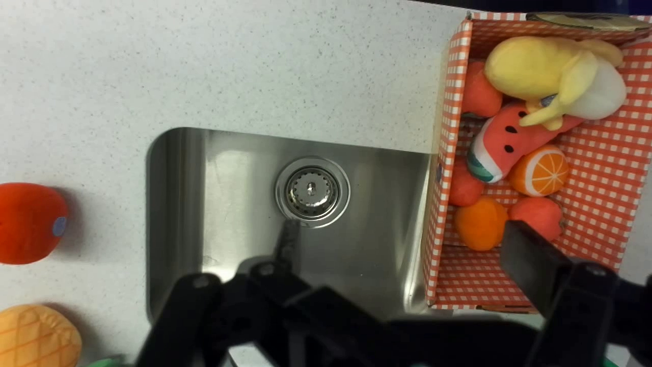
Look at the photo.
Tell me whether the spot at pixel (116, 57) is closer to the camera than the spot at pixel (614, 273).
No.
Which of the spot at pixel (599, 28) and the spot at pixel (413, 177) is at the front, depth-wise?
spot at pixel (599, 28)
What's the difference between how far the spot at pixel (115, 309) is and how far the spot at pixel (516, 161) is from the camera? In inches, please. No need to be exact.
4
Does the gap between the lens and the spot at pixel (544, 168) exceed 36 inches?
No.
